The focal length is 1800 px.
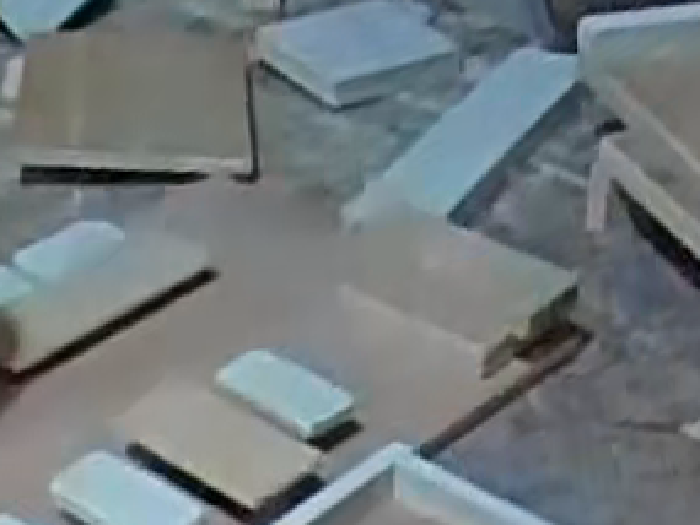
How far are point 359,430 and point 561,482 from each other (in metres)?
0.091

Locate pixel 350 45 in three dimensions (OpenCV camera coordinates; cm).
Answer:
(0.0, -14.6, 120.4)

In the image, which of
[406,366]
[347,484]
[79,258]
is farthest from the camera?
[79,258]

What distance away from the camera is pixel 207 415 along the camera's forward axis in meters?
0.782

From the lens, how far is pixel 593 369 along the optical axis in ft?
2.856

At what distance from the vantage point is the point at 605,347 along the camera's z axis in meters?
0.884

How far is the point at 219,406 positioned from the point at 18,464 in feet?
0.300

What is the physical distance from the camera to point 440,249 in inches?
35.89

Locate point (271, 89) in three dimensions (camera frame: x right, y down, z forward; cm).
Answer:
(-4.9, -10.9, 113.1)

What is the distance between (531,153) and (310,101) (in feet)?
0.500

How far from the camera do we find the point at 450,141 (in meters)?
1.056

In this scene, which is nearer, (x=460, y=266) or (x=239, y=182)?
(x=460, y=266)

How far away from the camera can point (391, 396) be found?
811mm

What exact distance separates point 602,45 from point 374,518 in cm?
36.7

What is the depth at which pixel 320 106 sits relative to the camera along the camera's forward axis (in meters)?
1.126

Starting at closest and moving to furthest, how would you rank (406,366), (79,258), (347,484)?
(347,484), (406,366), (79,258)

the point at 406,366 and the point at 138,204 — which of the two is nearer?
the point at 406,366

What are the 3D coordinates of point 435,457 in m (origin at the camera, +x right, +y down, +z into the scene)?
(0.037, 0.085, 0.778)

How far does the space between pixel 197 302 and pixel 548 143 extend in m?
0.283

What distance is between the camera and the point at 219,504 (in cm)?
74.1

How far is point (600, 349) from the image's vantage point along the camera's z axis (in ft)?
2.897

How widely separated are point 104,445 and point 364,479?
0.114 metres

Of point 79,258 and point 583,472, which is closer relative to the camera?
point 583,472
